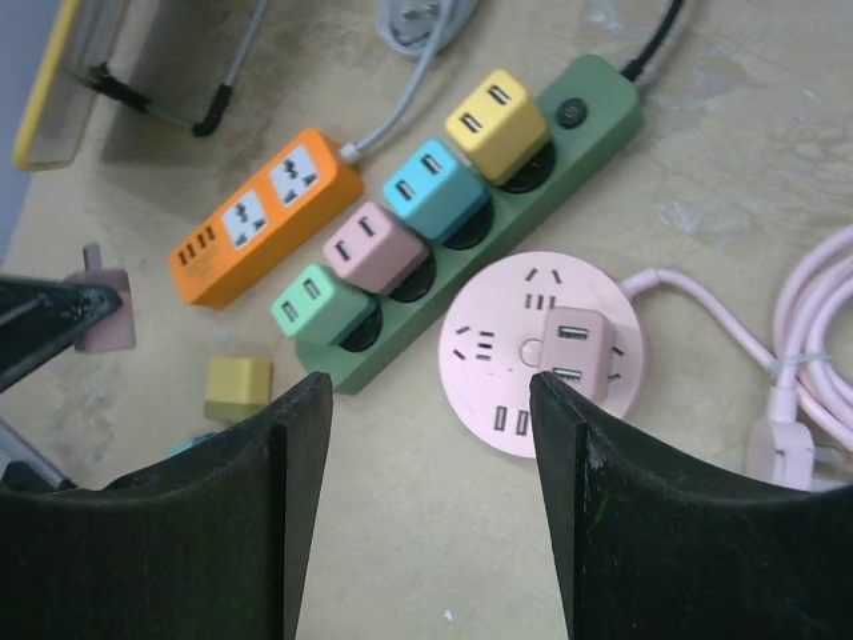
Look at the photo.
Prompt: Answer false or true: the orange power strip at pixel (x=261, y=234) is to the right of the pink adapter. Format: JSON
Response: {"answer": "false"}

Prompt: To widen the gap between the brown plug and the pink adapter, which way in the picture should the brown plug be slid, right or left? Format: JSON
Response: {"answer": "left"}

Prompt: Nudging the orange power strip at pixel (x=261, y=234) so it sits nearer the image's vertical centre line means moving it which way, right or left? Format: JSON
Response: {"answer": "right"}

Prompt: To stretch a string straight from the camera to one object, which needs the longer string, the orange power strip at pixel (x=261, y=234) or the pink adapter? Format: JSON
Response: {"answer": "the orange power strip"}

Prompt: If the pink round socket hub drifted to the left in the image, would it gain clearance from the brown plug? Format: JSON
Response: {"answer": "no"}

